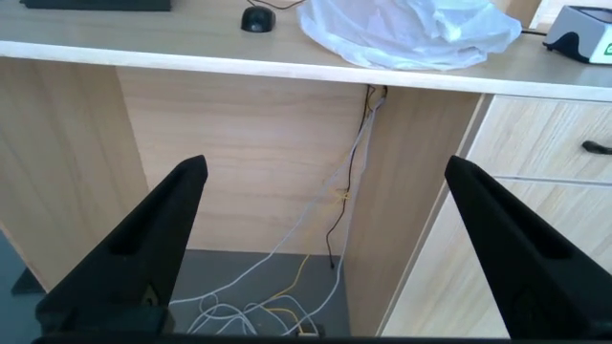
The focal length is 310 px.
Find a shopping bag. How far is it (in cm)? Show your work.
Position in the image: (411, 33)
Edges: (306, 35), (519, 35)
Size in pixels = 519 - 306 = 213 px
Real size ≈ 23.8 cm
Depth = focal length × real size / size in pixels = 310 × 23.8 / 213 = 34.6 cm
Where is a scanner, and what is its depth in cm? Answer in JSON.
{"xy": [583, 20], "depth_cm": 47.0}
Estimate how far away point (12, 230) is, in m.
0.56
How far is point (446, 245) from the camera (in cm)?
57.9
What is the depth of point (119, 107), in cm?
81.4
